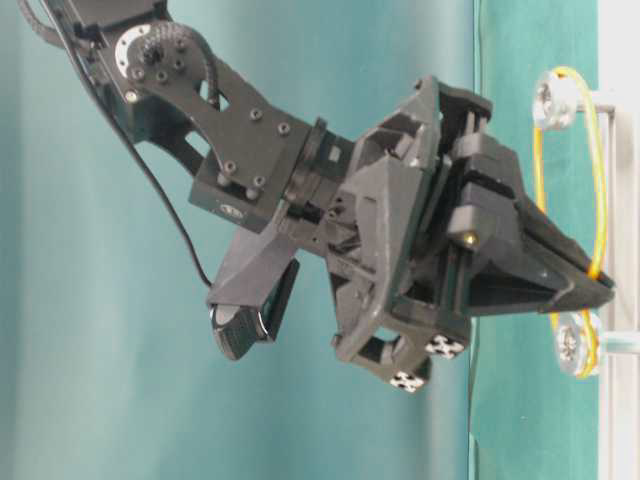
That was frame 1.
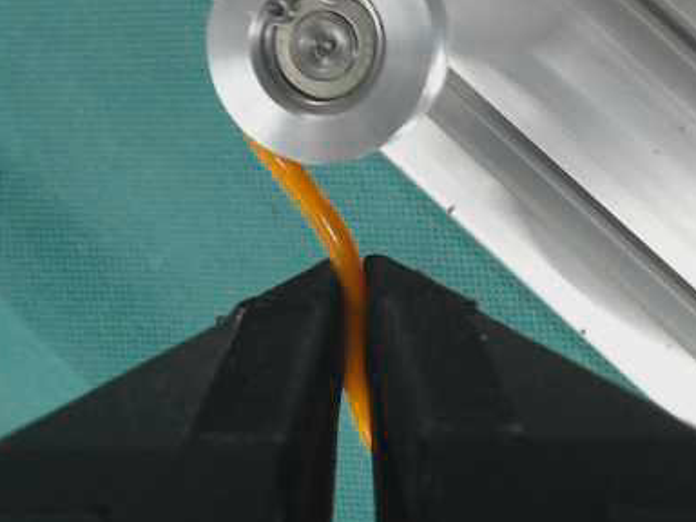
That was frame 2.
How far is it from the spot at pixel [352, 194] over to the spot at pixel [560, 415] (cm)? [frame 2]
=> 15.7 cm.
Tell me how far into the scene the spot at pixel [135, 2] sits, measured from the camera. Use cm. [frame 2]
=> 24.7 cm.
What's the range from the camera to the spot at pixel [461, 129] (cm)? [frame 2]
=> 21.0 cm.
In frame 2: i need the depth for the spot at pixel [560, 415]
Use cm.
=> 8.9 cm.
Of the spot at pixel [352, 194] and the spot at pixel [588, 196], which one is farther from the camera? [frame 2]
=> The spot at pixel [352, 194].
